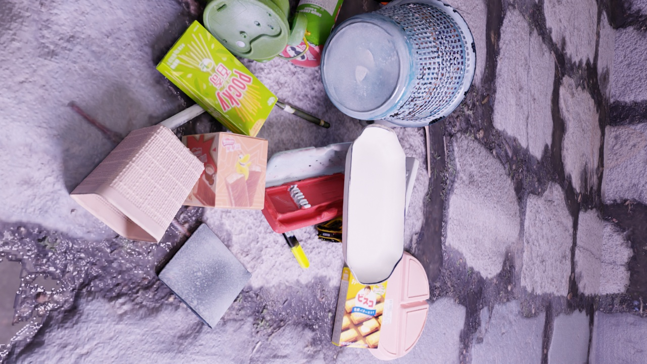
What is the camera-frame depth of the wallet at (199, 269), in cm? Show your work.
Edge pixels: (179, 248), (234, 301)
Physical size across the view ≈ 10.5 cm
Size in pixels = √((234 - 179)² + (301 - 248)²) = 76 px
Focal length ≈ 460 px
Distance from the camera = focal length · physical size / size in pixels = 460 · 10.5 / 76 = 63.6 cm
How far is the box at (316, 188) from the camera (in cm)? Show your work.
Edge pixels: (305, 147), (305, 227)
Physical size across the view ≈ 12.8 cm
Size in pixels = 227 - 147 = 80 px
Distance from the camera = focal length · physical size / size in pixels = 460 · 12.8 / 80 = 73.6 cm
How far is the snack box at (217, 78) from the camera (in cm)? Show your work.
Edge pixels: (174, 43), (265, 120)
Physical size across the view ≈ 16.3 cm
Size in pixels = √((265 - 174)² + (120 - 43)²) = 119 px
Distance from the camera = focal length · physical size / size in pixels = 460 · 16.3 / 119 = 63.0 cm
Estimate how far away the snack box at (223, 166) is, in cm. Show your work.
Edge pixels: (181, 141), (267, 141)
Physical size across the view ≈ 11.4 cm
Size in pixels = 267 - 181 = 86 px
Distance from the camera = focal length · physical size / size in pixels = 460 · 11.4 / 86 = 61.0 cm
